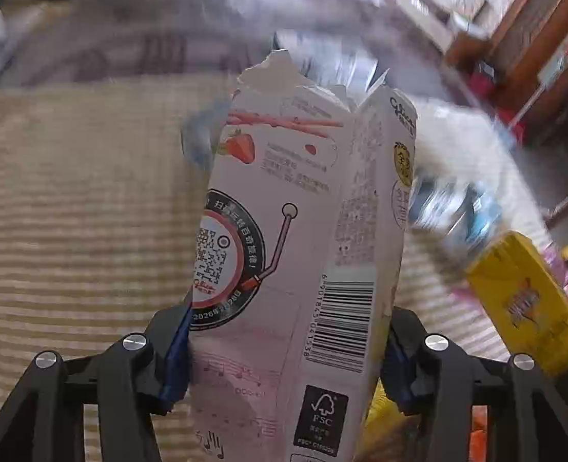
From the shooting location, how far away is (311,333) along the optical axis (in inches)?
3.26

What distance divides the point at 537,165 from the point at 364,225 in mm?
2565

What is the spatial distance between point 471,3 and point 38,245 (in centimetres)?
316.9

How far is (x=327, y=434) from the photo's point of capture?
0.073 m

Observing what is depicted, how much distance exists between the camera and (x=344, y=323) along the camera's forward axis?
0.079m

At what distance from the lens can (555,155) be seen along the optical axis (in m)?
1.967

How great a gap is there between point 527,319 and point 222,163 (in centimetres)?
15.2

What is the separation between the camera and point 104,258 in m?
0.190

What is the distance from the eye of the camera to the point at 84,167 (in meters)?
0.215

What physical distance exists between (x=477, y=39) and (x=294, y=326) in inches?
109.03

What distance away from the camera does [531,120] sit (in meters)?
1.641

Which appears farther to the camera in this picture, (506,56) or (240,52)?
(506,56)

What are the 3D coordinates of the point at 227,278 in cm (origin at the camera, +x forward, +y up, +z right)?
(9.1, -1.4, -1.6)

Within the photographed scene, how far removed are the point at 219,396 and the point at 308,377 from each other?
0.029m

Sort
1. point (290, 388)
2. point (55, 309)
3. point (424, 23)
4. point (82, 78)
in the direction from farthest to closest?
point (424, 23)
point (82, 78)
point (55, 309)
point (290, 388)

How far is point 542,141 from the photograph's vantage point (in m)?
1.825

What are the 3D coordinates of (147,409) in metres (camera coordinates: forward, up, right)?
(0.064, -0.045, -0.034)

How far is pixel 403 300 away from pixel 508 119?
7.308 ft

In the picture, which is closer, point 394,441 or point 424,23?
point 394,441

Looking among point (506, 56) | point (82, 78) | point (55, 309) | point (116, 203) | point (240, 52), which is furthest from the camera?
point (506, 56)

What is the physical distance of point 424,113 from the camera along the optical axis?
0.342 m

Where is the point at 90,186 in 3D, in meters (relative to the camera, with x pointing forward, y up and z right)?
(0.210, 0.032, -0.149)

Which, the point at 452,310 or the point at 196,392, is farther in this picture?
the point at 452,310
